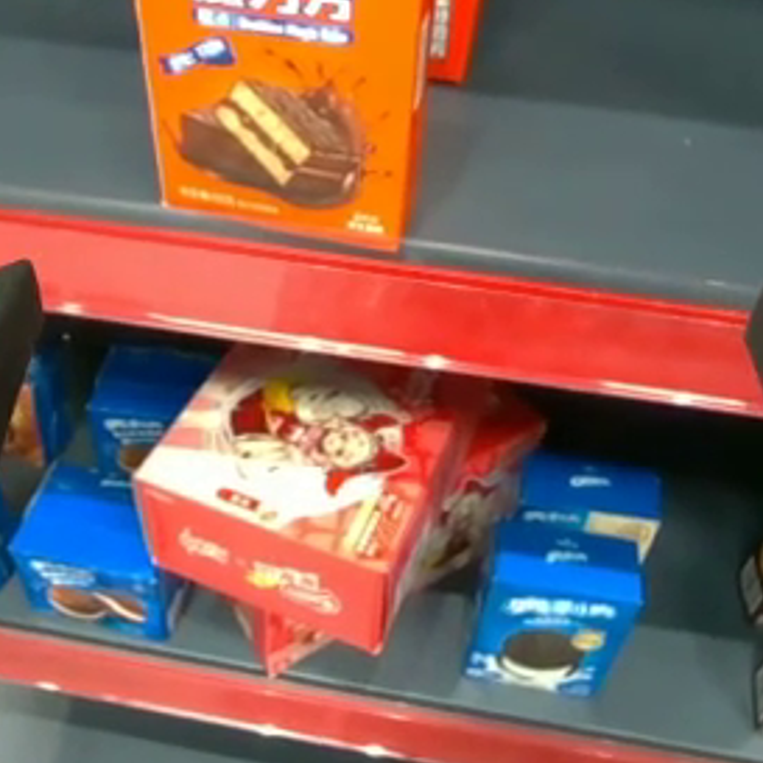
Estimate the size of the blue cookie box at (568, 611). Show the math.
Actual size ≈ 9.9 cm
Edges: (481, 596), (632, 623)
Size in the image = sqrt((632 - 481)^2 + (623 - 596)^2) = 153 px
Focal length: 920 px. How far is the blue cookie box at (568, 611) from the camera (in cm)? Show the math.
Distance from the camera = focal length * actual size / size in the image = 920 * 9.9 / 153 = 59.5 cm
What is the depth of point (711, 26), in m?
0.51
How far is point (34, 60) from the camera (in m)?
0.47
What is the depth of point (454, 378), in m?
0.57
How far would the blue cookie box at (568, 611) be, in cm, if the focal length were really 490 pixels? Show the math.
Distance from the camera = focal length * actual size / size in the image = 490 * 9.9 / 153 = 31.7 cm
